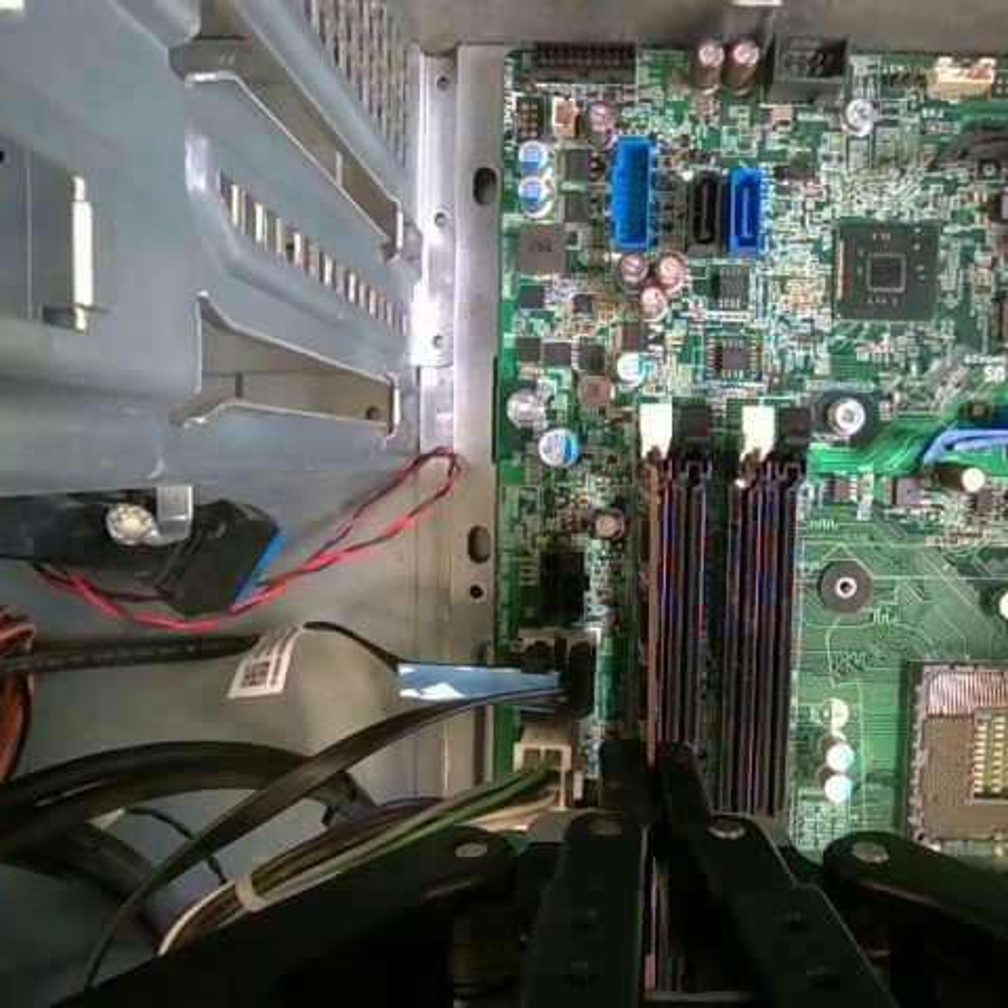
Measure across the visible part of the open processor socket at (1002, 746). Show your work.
Actual size ≈ 4.1 cm
Endpoints: (1002, 666), (1002, 841)
Apparent size = 841 − 666 = 175 px
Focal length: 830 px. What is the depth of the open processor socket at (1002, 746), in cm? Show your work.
Depth = focal length × actual size ÷ apparent size = 830 × 4.1 ÷ 175 = 19.4 cm
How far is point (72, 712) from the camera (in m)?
0.200
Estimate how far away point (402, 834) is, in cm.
14.4
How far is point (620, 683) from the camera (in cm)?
18.8
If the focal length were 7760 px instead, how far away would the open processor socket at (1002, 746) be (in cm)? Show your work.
Depth = focal length × actual size ÷ apparent size = 7760 × 4.1 ÷ 175 = 181.8 cm
